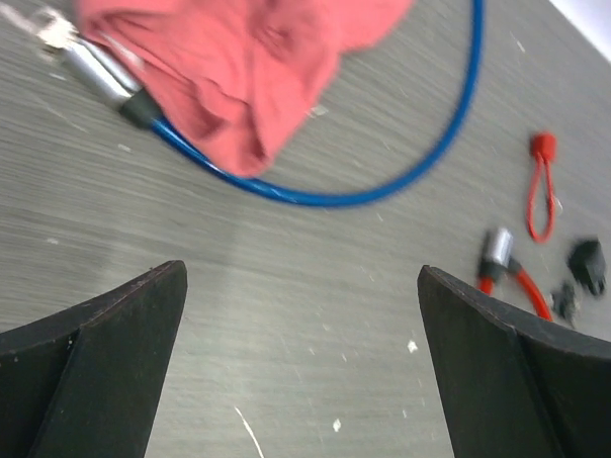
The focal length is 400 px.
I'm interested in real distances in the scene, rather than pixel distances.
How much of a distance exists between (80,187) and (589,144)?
688 millimetres

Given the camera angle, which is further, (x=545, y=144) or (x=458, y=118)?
(x=545, y=144)

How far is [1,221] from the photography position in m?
0.225

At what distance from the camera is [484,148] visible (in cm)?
46.4

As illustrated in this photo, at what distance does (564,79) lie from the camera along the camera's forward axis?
574 millimetres

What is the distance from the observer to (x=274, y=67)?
1.014 ft

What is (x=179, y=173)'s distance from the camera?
279 millimetres

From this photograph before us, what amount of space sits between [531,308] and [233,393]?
15.68 inches

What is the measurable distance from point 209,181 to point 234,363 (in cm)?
13.5

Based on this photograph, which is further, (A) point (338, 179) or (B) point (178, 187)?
(A) point (338, 179)

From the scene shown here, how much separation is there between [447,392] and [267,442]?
229 mm

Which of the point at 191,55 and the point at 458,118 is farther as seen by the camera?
the point at 458,118

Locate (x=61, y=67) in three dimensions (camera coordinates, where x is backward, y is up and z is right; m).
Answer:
(-0.245, 0.101, -0.153)

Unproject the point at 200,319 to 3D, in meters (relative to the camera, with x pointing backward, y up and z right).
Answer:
(-0.282, -0.065, -0.074)

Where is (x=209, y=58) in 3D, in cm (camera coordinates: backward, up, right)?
(-28.4, 12.3, -6.9)

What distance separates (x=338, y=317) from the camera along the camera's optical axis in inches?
13.52

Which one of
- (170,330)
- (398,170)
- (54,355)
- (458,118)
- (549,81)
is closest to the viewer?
(54,355)

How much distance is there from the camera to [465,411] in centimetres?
10.5

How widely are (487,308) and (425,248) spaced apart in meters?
0.315

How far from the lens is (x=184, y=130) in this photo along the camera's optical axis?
0.850ft

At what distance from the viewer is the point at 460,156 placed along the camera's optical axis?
1.444 ft

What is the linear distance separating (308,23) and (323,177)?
0.394ft

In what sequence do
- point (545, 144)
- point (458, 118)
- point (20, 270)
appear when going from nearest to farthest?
1. point (20, 270)
2. point (458, 118)
3. point (545, 144)
